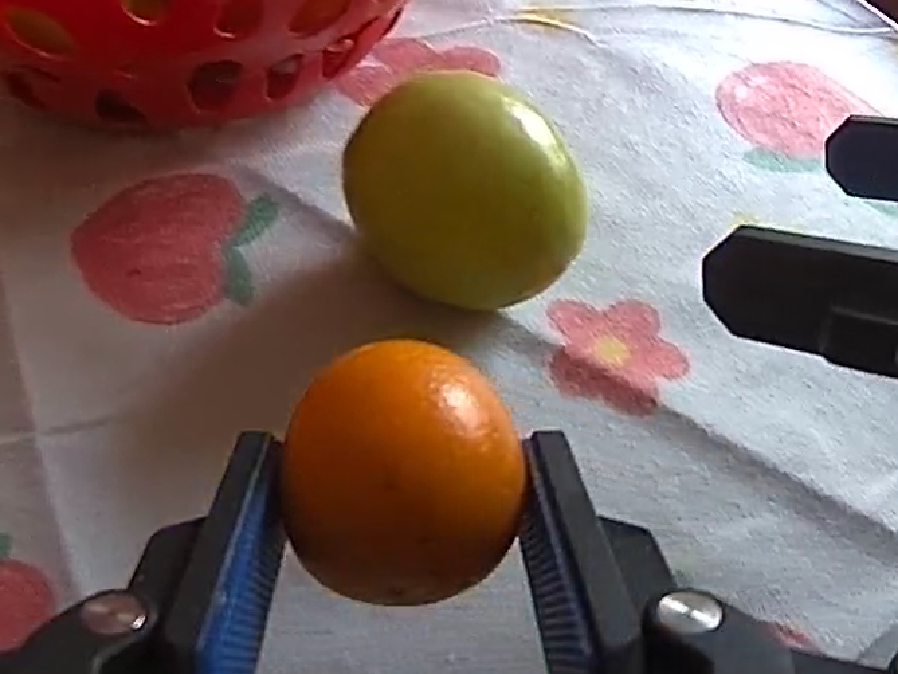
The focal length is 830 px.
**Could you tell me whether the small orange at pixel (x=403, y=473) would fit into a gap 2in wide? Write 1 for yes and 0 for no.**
1

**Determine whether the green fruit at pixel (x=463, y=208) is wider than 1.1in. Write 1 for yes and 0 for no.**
1

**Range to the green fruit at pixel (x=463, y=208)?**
6.4in

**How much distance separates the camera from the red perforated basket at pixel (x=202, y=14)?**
6.4in

